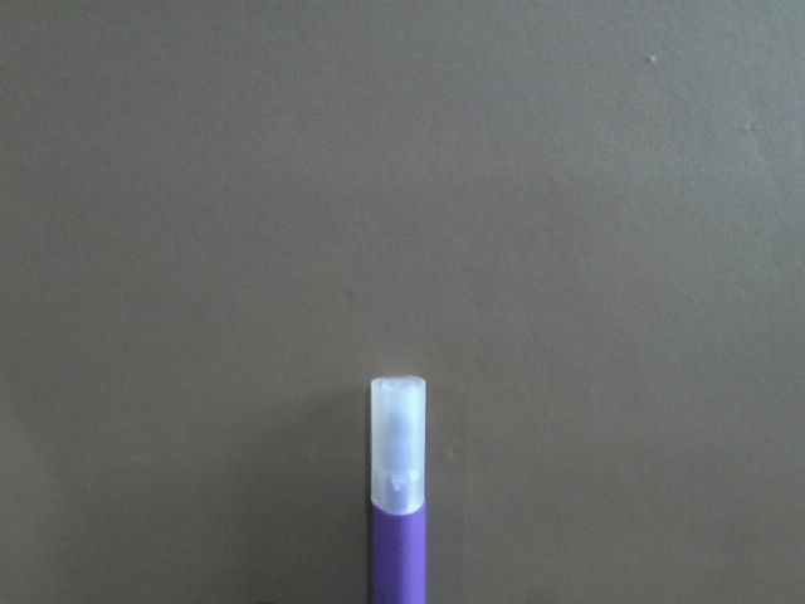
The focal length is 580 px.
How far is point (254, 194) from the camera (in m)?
0.162
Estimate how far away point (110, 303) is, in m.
0.162
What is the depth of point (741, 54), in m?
0.169
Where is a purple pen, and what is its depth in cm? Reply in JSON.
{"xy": [398, 397], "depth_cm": 16.1}
